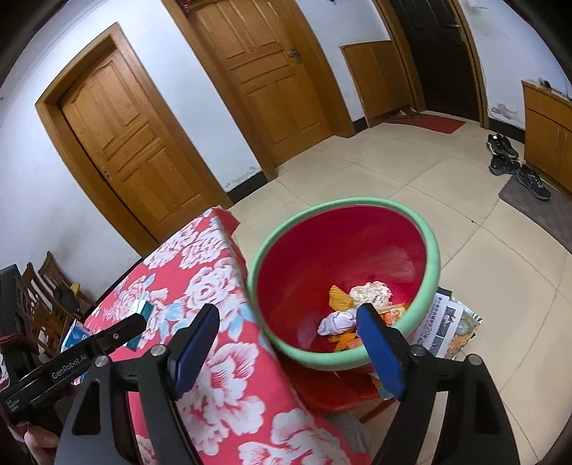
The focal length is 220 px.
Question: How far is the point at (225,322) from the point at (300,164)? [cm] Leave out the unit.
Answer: 179.2

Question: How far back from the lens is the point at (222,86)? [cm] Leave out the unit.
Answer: 124.7

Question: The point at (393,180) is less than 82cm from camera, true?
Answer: No.

